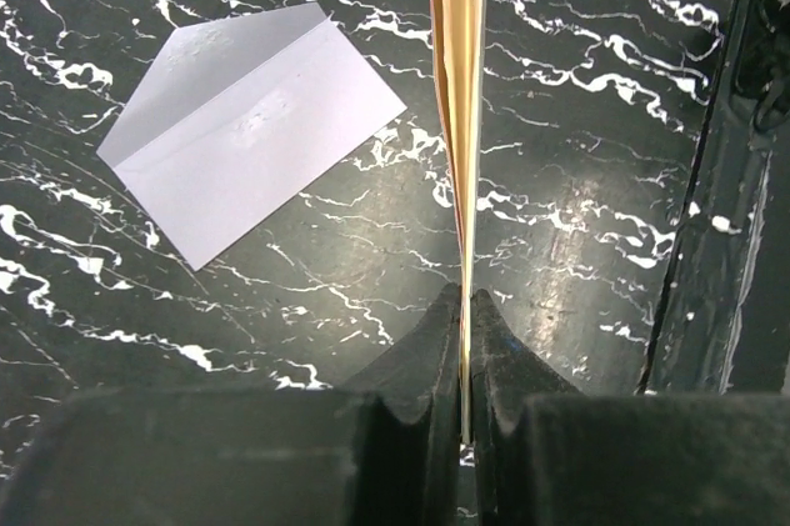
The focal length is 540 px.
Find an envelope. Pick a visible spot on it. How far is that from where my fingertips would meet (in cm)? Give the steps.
Where the fingertips would meet: pixel (465, 295), depth ~ 14.9 cm
Envelope: pixel (260, 100), depth ~ 45.8 cm
Forward = object depth - fingertip depth = 45.8 - 14.9 = 30.9 cm
Right of the fingertips ~ -17.9 cm
Down from the fingertips ~ -12.9 cm
Total distance = sqrt(forward**2 + right**2 + down**2) = sqrt(30.9**2 + (-17.9)**2 + (-12.9)**2) = 38.0 cm
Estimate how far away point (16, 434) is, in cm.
39.0
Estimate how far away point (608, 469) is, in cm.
3.1
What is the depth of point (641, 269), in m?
0.472
